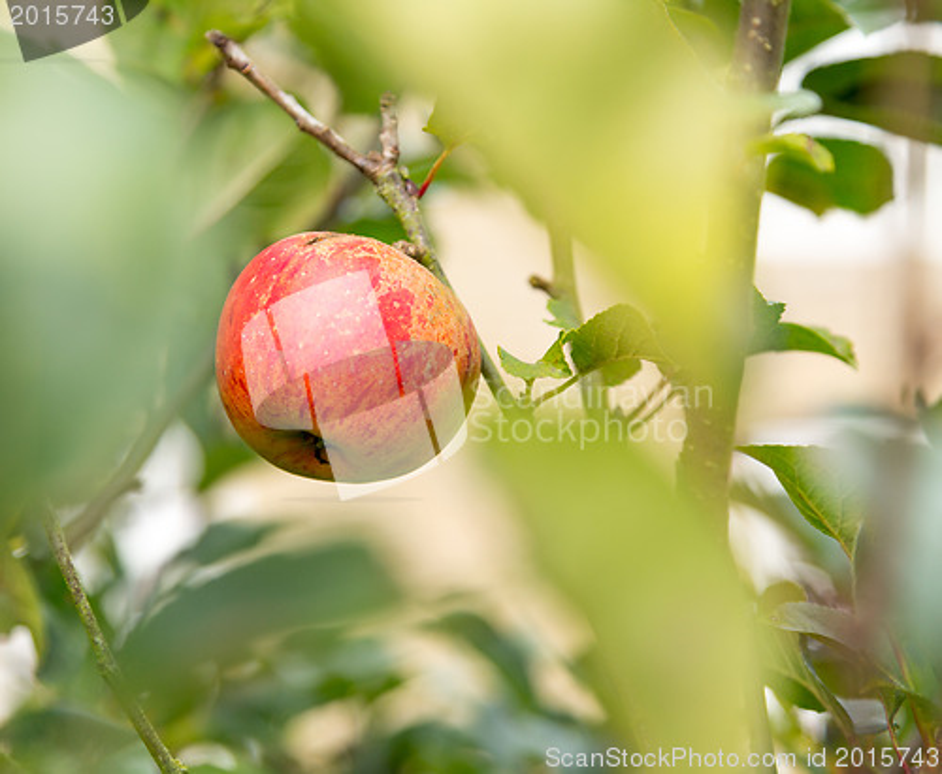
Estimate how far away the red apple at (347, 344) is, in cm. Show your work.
Endpoints: (214, 358), (481, 358)
Real size ≈ 6.9 cm
Apparent size = 481 − 214 = 267 px
Focal length ≈ 2620 px
Distance from the camera = focal length × real size / apparent size = 2620 × 6.9 / 267 = 67.7 cm
